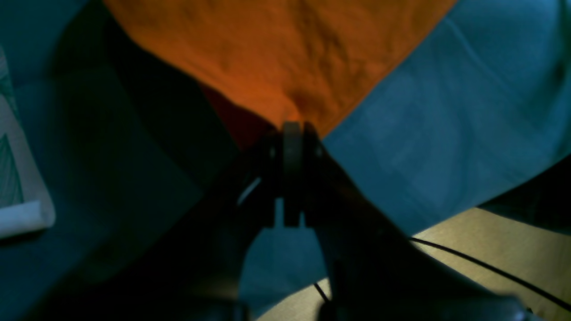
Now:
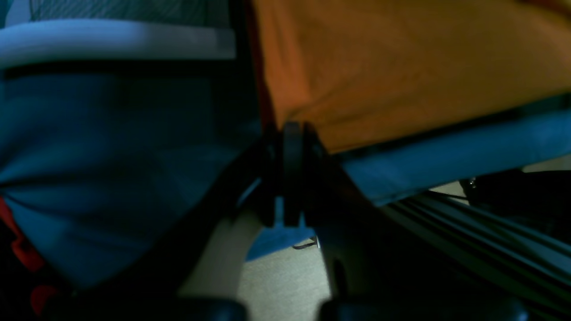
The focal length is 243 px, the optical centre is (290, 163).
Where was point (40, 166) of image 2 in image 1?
out of view
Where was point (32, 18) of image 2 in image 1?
out of view
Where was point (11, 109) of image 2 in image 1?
out of view
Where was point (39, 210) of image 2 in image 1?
out of view
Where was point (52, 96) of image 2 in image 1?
out of view
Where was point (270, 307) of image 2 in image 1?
out of view
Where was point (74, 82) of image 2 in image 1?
out of view
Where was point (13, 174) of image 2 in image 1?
out of view
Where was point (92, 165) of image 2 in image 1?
out of view
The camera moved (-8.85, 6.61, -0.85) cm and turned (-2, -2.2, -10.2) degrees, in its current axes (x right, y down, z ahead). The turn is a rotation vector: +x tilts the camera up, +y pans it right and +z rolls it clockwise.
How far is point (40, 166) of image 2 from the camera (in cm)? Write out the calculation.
In image 1: out of view, so can't triangulate
Depth ≈ 12.9 cm
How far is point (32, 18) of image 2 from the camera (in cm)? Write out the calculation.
In image 1: out of view, so can't triangulate
Depth ≈ 11.9 cm
